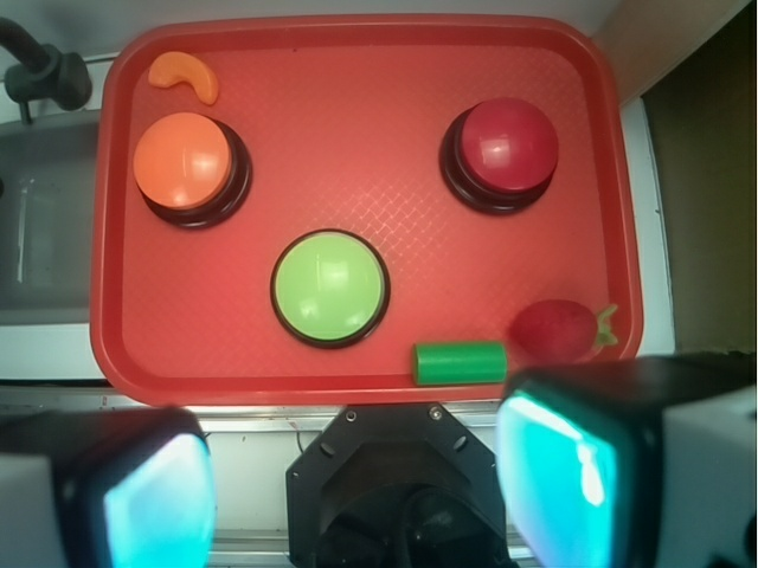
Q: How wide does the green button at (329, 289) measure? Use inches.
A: 3.1
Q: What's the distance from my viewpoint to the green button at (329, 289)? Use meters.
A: 0.260
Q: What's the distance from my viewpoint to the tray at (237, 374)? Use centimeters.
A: 29.0
